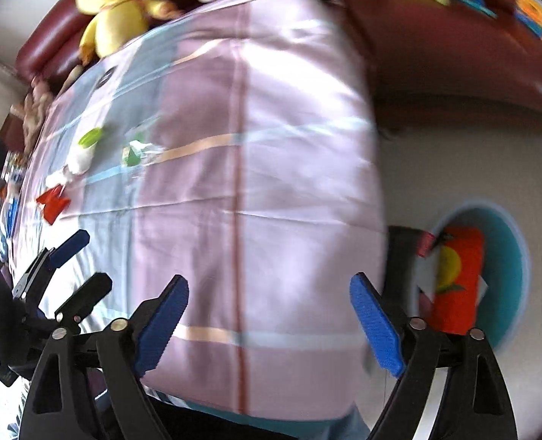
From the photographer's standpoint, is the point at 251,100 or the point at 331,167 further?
the point at 251,100

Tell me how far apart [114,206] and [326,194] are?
0.280 metres

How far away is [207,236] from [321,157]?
0.445ft

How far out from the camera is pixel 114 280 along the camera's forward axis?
24.9cm

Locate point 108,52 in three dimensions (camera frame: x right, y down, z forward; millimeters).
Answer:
(-521, -534, 461)

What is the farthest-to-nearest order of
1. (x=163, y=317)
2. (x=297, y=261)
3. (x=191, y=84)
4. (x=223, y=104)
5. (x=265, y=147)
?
(x=191, y=84), (x=223, y=104), (x=265, y=147), (x=297, y=261), (x=163, y=317)

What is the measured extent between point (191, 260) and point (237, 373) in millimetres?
123

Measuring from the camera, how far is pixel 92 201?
294 mm

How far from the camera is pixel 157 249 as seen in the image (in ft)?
0.788

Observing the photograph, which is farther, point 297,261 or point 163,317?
point 297,261

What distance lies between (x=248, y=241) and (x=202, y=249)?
4.9 centimetres

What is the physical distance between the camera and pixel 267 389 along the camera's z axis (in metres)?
0.179

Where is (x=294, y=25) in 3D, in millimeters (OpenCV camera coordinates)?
(36, -287, 255)

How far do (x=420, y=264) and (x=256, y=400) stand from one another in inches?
8.95

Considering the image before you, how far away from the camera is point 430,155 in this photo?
0.636m

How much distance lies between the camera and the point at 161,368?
0.207 meters

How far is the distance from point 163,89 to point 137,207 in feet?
0.664

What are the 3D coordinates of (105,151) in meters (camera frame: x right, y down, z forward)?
(-0.282, -0.116, 0.313)

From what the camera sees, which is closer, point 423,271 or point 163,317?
point 163,317

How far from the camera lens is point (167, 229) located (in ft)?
0.793

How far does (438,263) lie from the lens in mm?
292

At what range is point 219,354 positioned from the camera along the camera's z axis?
7.79 inches

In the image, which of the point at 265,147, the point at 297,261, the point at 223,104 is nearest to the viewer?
the point at 297,261
